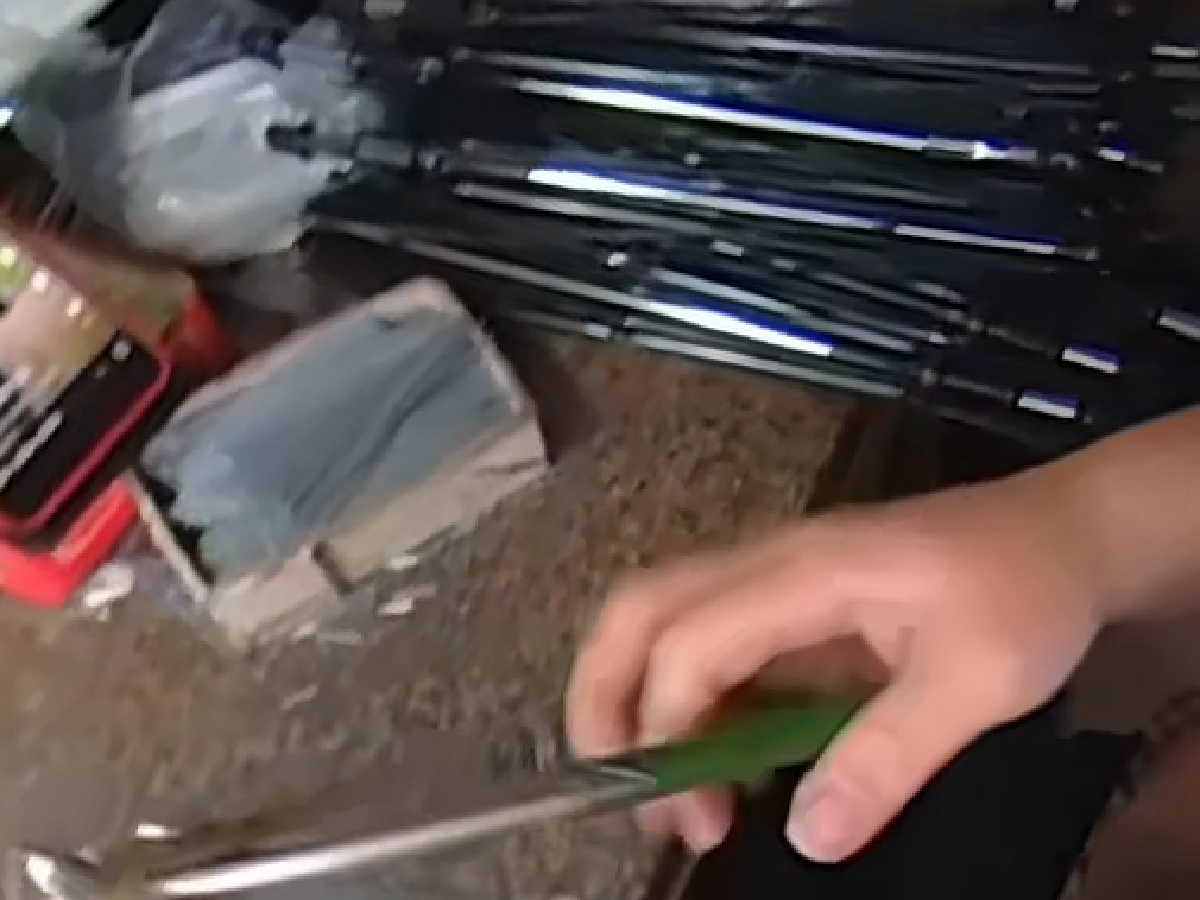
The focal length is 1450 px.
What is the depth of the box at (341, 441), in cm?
51.9
